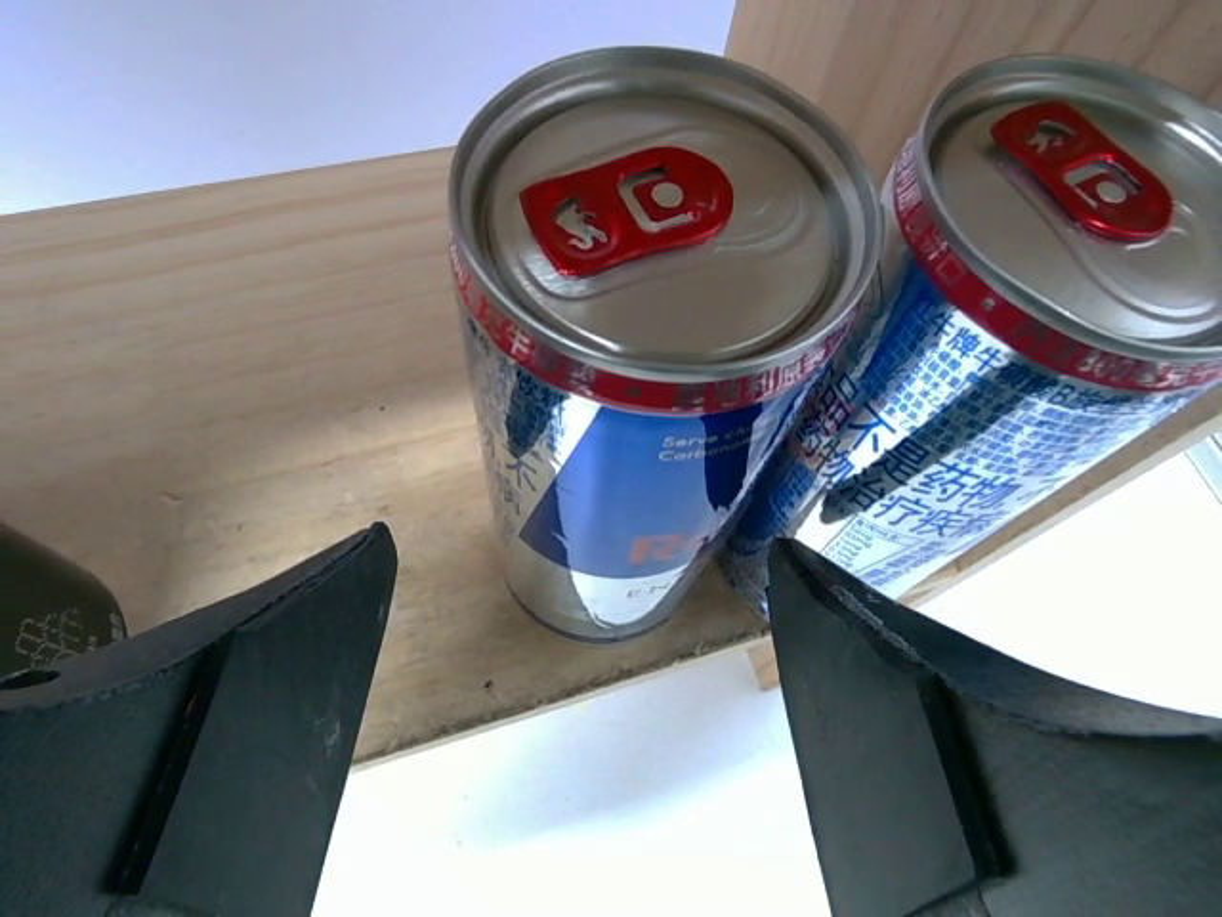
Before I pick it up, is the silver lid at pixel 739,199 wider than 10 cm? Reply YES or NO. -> NO
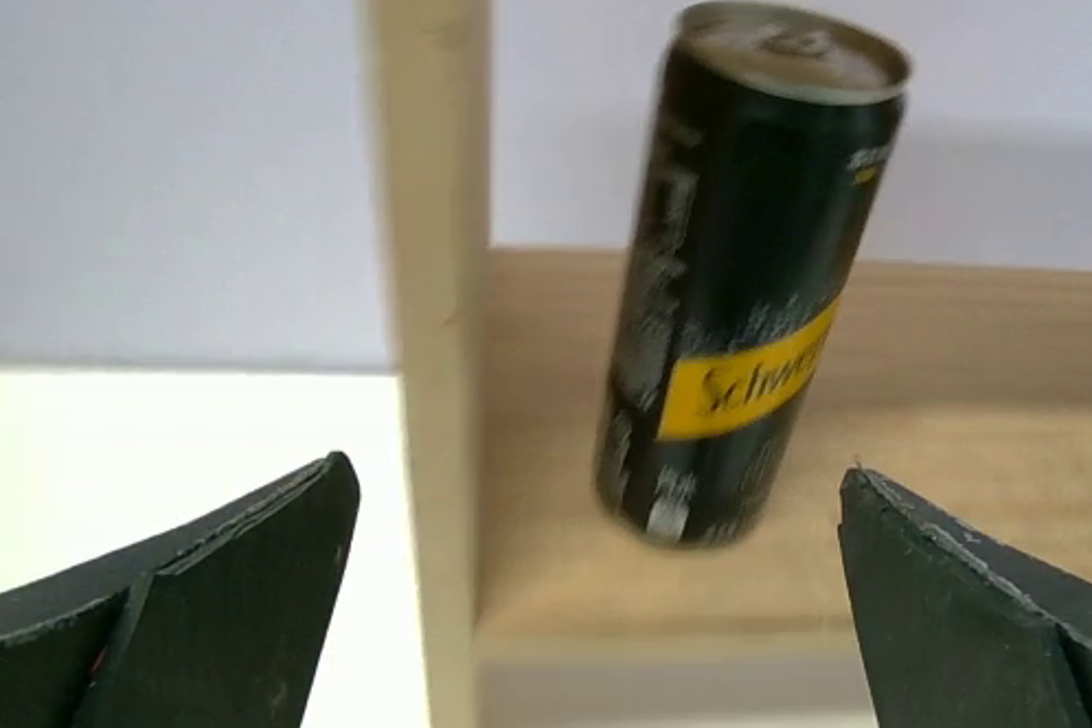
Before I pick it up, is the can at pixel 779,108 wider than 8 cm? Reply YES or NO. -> NO
